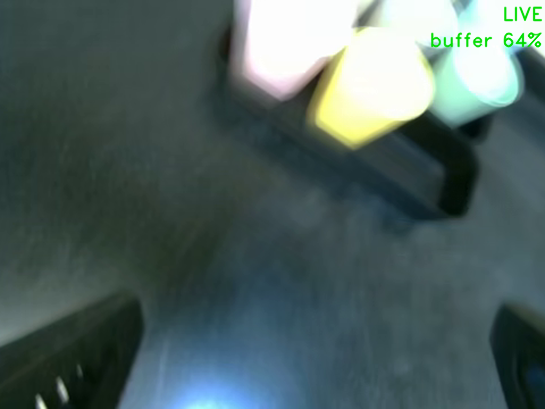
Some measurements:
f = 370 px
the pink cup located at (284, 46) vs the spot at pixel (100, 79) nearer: the pink cup located at (284, 46)
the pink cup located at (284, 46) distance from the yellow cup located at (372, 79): 70 millimeters
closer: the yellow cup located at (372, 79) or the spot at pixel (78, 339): the spot at pixel (78, 339)
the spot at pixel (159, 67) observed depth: 317 millimeters
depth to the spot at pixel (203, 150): 307 millimeters
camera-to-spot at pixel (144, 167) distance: 287 millimeters
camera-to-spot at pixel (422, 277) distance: 334 millimeters
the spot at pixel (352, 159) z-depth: 311 millimeters
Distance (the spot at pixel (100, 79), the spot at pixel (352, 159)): 213 millimeters
